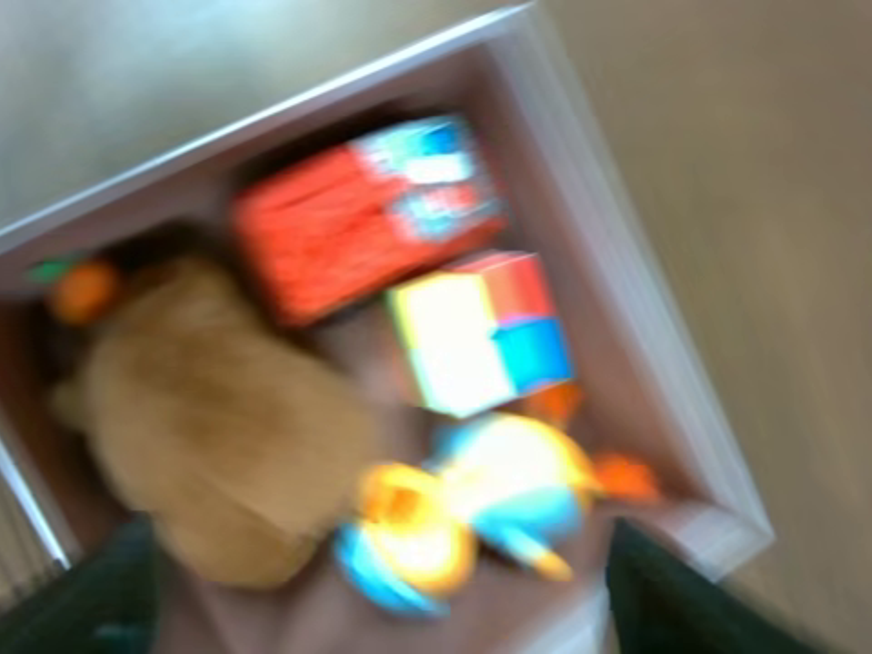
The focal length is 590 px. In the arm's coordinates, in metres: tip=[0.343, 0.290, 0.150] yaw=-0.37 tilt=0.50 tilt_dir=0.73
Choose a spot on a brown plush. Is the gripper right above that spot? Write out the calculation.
Brown plush: at (233, 427)
Where the gripper would land: (317, 439)
Gap right in the picture ≈ -0.026 m
Gap up in the picture ≈ 0.005 m
Picture right, in the arm's axes = (cos(yaw), sin(yaw)) = (cos(-0.37), sin(-0.37)) = (0.932, -0.362)
Picture up, in the arm's axes = (-sin(yaw), cos(yaw)) = (0.362, 0.932)
Move = gap right × picture right + gap up × picture up = -0.026 × (0.932, -0.362) + 0.005 × (0.362, 0.932) = (-0.022, 0.014) m
Target = tip + move = (0.343, 0.290) + (-0.022, 0.014) = (0.321, 0.304) m
Length of the move = √((-0.022)² + 0.014²) = 0.026 m
Lined up (within 0.02 m)? 0.026 ≥ 0.02, so no
